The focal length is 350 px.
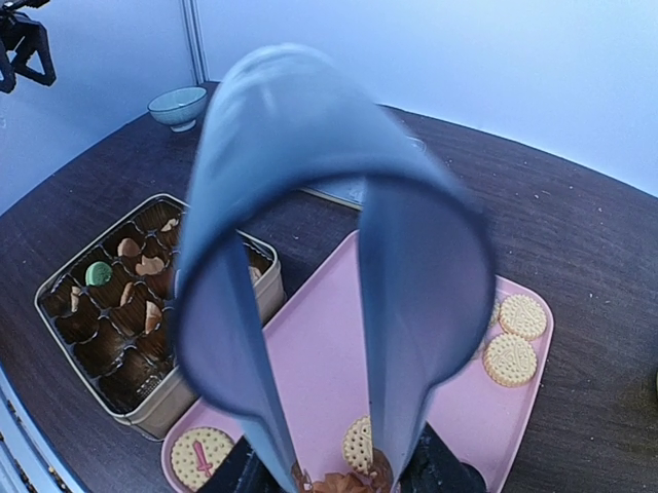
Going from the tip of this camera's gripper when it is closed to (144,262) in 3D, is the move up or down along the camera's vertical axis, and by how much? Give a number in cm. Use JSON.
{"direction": "up", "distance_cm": 3.7}

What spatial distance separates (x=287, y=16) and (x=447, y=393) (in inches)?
28.32

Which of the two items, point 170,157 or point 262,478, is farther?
point 170,157

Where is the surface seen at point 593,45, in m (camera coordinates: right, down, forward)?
(0.417, -0.319, 0.388)

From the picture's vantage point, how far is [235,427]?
0.226 meters

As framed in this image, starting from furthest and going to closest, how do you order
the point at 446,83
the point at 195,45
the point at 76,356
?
the point at 195,45 > the point at 446,83 > the point at 76,356

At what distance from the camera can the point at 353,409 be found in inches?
9.41

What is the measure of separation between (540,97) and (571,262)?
324 mm

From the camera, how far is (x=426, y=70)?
567 millimetres

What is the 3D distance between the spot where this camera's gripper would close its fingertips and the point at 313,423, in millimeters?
160

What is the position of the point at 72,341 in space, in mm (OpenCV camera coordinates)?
(-217, 81, 225)

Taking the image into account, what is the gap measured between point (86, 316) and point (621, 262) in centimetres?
59.0

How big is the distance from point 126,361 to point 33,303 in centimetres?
21.7

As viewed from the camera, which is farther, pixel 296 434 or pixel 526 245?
pixel 526 245

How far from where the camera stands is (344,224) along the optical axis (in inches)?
15.28

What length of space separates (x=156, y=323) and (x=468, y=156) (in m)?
0.471

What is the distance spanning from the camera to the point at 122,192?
1.468 ft

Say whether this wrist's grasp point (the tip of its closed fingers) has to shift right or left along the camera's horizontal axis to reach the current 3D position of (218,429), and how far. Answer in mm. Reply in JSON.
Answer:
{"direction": "left", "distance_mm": 87}

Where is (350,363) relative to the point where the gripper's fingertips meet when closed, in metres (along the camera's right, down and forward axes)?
(0.011, 0.040, 0.175)

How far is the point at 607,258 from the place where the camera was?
1.122 ft

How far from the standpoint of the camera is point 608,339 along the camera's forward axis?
0.265 meters

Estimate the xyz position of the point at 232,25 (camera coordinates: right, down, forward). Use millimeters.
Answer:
(-236, -510, 679)

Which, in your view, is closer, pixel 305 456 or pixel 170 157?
pixel 305 456

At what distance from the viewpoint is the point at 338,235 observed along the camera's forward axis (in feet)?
1.229

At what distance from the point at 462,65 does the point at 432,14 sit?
104 mm

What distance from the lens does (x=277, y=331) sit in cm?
28.7

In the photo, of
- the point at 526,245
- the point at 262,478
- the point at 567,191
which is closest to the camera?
the point at 262,478
